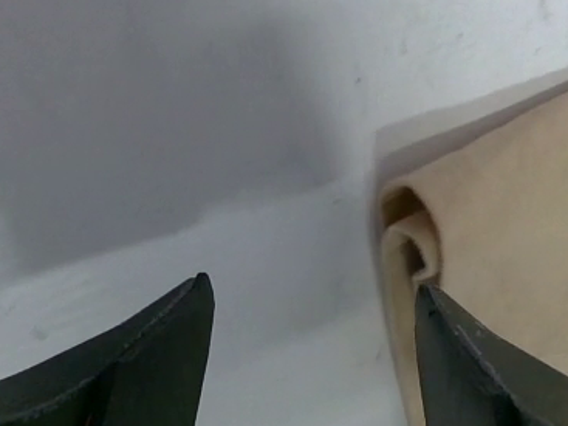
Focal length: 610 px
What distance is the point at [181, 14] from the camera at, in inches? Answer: About 5.8 inches from the camera.
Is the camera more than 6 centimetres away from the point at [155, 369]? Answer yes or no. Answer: Yes.
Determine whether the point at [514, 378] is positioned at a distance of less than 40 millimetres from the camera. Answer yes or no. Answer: No.
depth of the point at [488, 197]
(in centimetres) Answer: I'd estimate 20.7 centimetres.
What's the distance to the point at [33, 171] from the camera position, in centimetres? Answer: Estimated at 15.1 centimetres.
